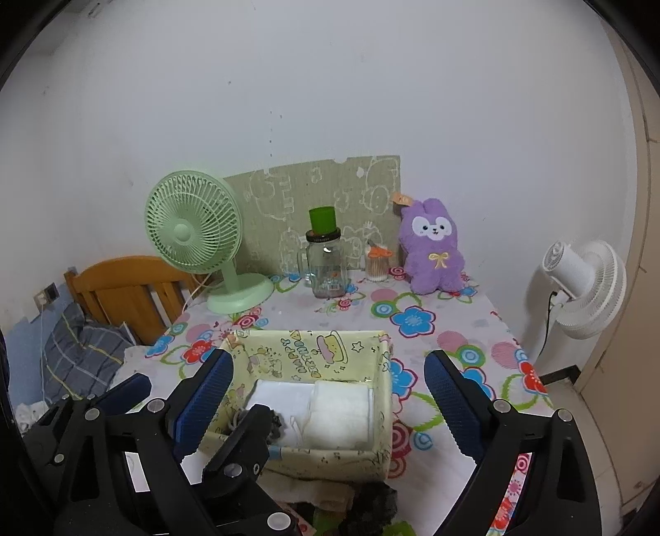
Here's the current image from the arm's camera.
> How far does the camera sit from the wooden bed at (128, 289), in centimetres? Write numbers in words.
Seventy-three centimetres
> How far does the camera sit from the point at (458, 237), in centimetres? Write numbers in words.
Fifty-nine centimetres
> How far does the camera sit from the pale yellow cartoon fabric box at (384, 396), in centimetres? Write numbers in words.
Twenty centimetres
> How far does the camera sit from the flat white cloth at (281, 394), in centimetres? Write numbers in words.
Thirty-one centimetres
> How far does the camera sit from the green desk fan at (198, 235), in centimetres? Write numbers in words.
Forty-one centimetres
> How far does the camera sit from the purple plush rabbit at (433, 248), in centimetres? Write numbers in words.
Forty-eight centimetres
